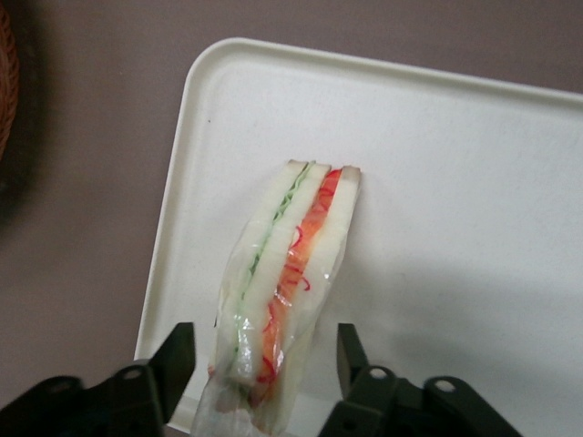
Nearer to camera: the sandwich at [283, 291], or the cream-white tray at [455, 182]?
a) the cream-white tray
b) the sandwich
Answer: b)
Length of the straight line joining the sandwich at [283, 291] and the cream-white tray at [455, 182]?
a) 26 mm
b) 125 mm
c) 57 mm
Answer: b)
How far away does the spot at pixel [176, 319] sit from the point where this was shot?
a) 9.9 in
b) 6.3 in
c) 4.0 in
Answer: a)
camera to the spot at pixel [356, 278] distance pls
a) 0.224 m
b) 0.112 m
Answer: a)
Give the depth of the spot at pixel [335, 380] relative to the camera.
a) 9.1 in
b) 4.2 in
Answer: a)
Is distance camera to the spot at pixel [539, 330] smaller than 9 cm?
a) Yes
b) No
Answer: b)
